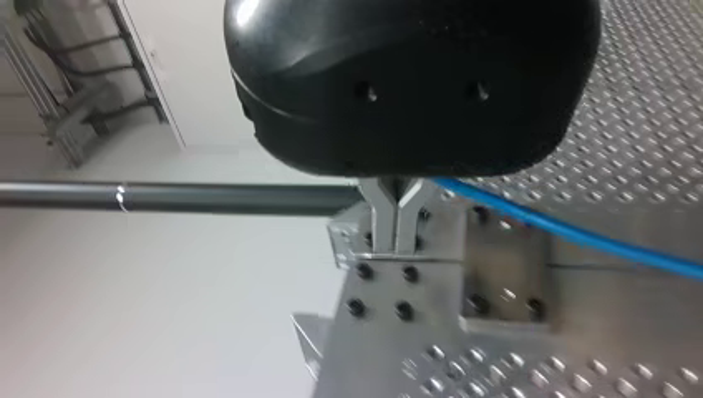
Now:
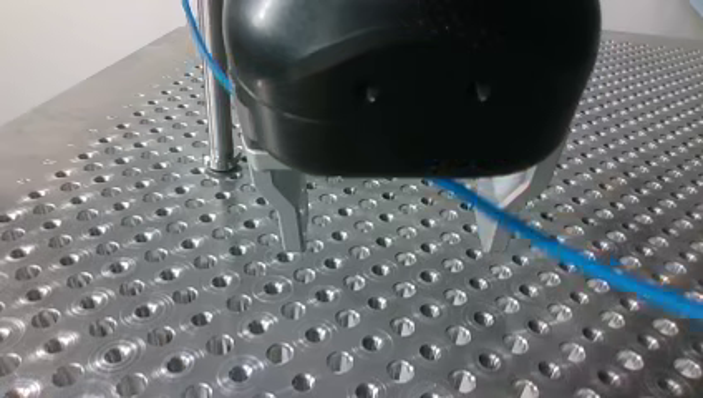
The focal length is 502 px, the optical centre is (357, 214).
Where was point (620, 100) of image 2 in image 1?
out of view
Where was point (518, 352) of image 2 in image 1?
out of view
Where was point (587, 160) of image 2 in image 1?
out of view
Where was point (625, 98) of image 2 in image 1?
out of view
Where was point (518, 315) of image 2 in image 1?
out of view
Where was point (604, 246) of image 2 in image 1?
out of view
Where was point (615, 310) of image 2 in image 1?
out of view
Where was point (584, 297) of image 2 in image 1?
out of view
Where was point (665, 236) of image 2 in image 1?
out of view
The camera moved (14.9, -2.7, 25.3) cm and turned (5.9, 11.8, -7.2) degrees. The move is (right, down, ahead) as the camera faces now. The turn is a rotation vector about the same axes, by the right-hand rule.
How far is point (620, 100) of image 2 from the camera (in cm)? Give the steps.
Match in image 1: out of view, so can't triangulate
Depth ~ 41.7 cm
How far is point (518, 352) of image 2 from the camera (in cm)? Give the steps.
Match in image 1: out of view, so can't triangulate
Depth ~ 17.8 cm
